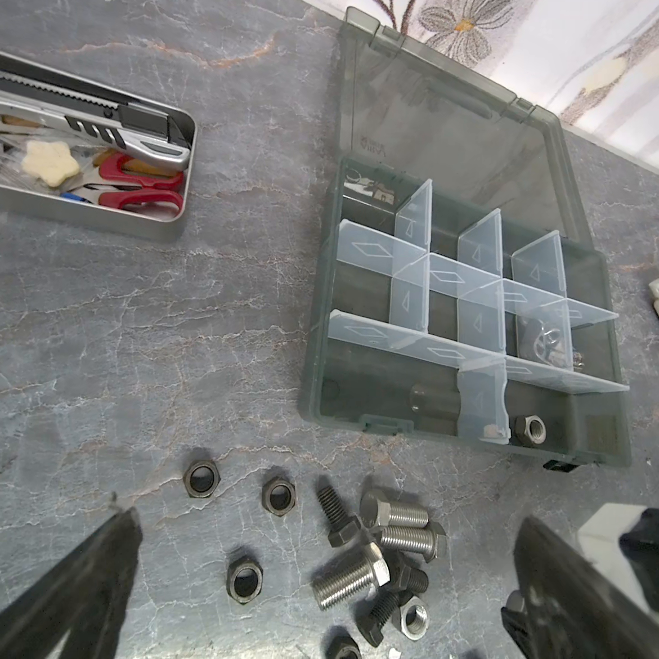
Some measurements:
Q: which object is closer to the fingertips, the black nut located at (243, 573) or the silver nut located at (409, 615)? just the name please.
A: black nut
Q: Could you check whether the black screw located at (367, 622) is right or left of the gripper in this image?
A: right
